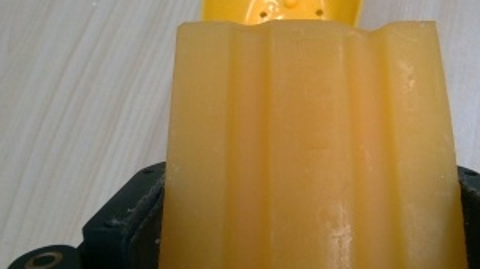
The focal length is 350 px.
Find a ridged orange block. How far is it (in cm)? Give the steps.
Position in the image: (314, 261)
Opposite edges: (167, 186), (458, 186)
Size in the image = 458 - 167 = 291 px
True size: about 6.6 cm
Distance from the camera = focal length * true size / size in the image = 350 * 6.6 / 291 = 7.9 cm
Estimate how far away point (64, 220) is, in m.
0.21
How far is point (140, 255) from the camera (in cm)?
6.9
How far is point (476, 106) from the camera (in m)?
0.20
